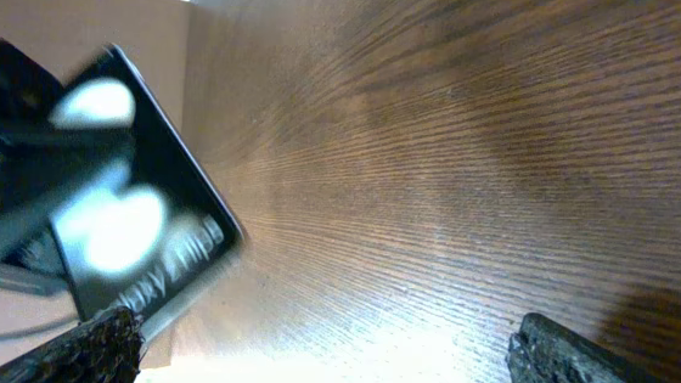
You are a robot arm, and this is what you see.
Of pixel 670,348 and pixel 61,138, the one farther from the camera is pixel 61,138.
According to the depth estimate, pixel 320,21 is 253 millimeters from the camera.
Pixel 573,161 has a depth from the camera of 105 millimeters.
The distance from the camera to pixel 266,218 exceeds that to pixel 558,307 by 216 millimeters.
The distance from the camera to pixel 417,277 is 156 millimeters.
